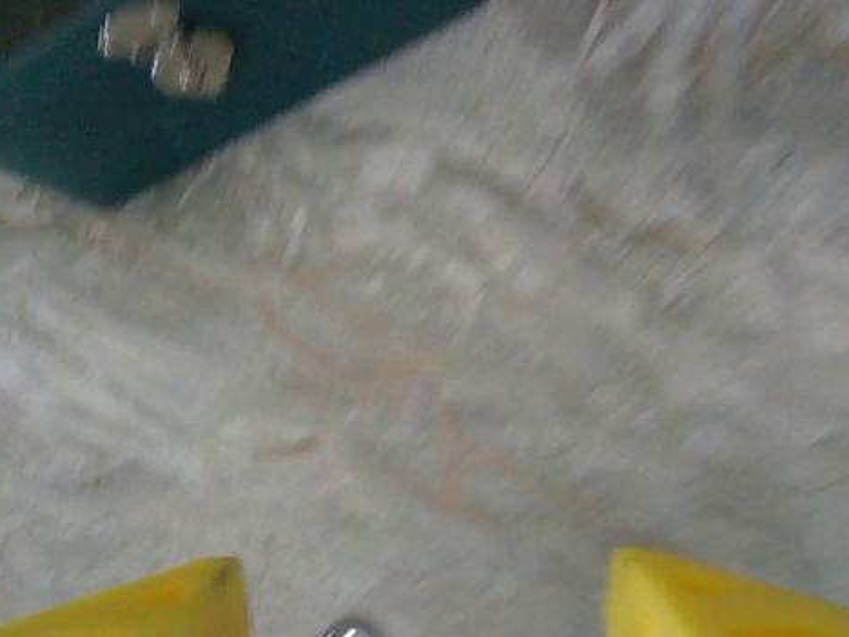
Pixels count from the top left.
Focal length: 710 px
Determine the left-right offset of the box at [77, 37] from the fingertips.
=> left 8.7 centimetres
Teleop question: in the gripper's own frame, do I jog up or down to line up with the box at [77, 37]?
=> up
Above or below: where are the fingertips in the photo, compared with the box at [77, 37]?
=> below
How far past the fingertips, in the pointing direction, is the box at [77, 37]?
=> 12.1 centimetres
